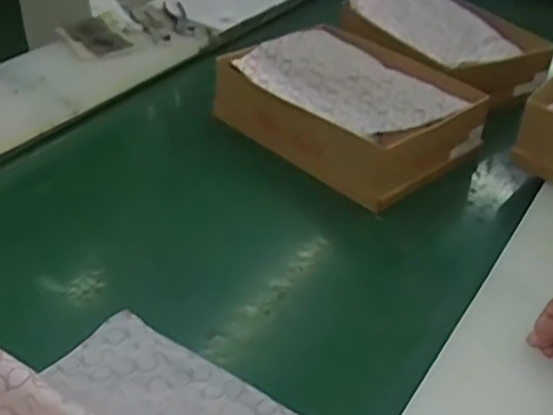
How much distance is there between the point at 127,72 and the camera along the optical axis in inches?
62.44

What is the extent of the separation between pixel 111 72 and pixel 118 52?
0.195 feet

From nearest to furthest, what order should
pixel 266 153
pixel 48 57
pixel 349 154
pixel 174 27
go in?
1. pixel 349 154
2. pixel 266 153
3. pixel 48 57
4. pixel 174 27

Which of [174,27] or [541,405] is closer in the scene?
[541,405]

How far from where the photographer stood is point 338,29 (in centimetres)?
154.6

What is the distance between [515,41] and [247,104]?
68.4cm

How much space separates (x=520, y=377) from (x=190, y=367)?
0.41 metres

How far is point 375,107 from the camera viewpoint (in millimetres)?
1323

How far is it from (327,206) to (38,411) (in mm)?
687

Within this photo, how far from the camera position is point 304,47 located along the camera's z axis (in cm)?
146.9

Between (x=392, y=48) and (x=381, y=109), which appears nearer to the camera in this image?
(x=381, y=109)

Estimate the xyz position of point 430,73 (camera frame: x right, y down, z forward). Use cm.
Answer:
(30.8, -26.9, 138.8)

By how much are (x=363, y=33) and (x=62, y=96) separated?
0.65 meters

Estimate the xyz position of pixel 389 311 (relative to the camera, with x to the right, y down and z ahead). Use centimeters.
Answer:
(16.3, 14.9, 100.0)

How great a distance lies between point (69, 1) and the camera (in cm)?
207.7

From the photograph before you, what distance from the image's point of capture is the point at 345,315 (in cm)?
98.3

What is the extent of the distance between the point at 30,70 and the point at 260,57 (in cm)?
48.1

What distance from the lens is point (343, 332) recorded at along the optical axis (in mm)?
981

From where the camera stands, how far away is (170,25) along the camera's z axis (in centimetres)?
176.9

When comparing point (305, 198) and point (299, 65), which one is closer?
point (305, 198)

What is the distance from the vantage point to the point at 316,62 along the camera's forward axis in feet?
4.74

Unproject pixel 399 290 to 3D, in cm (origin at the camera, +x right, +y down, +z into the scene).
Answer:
(17.8, 12.0, 100.8)

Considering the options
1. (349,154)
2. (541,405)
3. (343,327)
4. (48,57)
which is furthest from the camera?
(48,57)
